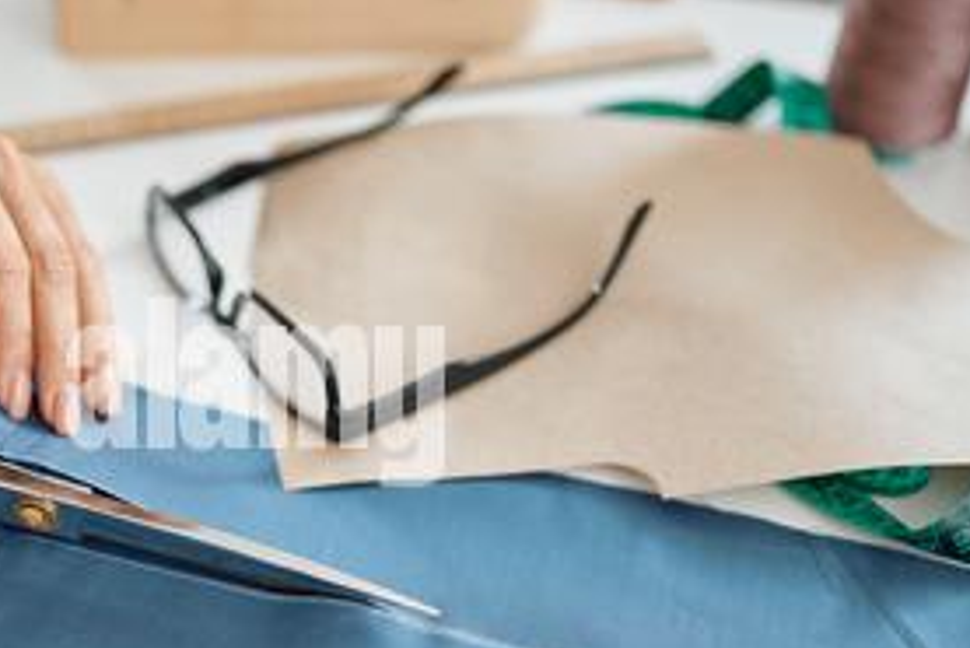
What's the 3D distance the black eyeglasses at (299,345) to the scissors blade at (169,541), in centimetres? roughly 10.1 cm
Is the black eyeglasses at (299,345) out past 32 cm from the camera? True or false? true
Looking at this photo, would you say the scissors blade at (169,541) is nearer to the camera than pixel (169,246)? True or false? true
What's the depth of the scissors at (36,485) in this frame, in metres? roughly 0.542 m
